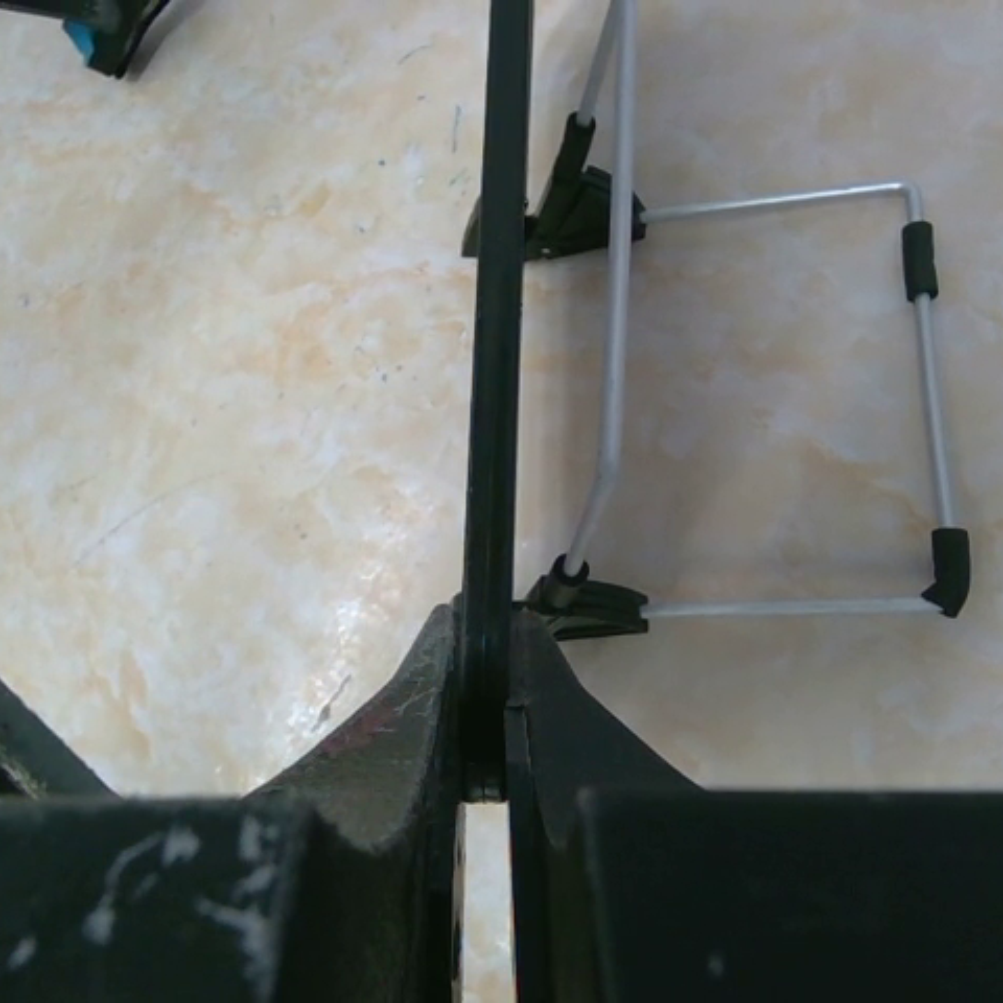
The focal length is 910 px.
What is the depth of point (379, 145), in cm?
42.3
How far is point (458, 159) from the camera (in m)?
0.402
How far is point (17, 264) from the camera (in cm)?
51.3
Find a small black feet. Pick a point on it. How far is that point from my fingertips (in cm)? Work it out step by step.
Where the fingertips would meet: pixel (496, 632), depth ≈ 14.9 cm
Small black feet: pixel (584, 607), depth ≈ 31.1 cm
Ahead = object depth - fingertip depth = 31.1 - 14.9 = 16.2 cm
Right of the fingertips ≈ 2.6 cm
Down from the fingertips ≈ 1.4 cm
Straight-line distance = √(ahead² + right² + down²) = √(16.2² + 2.6² + 1.4²) = 16.5 cm
